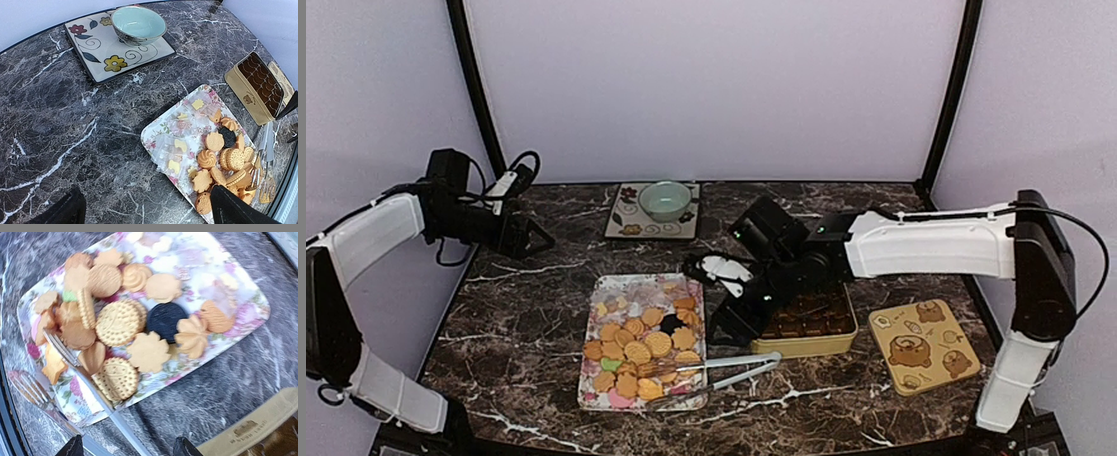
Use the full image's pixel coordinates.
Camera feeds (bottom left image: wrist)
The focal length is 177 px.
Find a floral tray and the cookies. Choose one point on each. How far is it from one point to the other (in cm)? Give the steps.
Floral tray: at (249, 309), depth ≈ 17.1 cm
Cookies: at (117, 322), depth ≈ 17.9 cm
Difference in the image plane ≈ 15.6 cm
Depth difference = 17.9 − 17.1 = 0.8 cm
Distance = √(difference in the image plane² + depth difference²) = √(15.6² + 0.8²) = 15.6 cm
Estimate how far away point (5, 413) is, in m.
0.23
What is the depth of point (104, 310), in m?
0.18
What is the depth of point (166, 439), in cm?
17.9
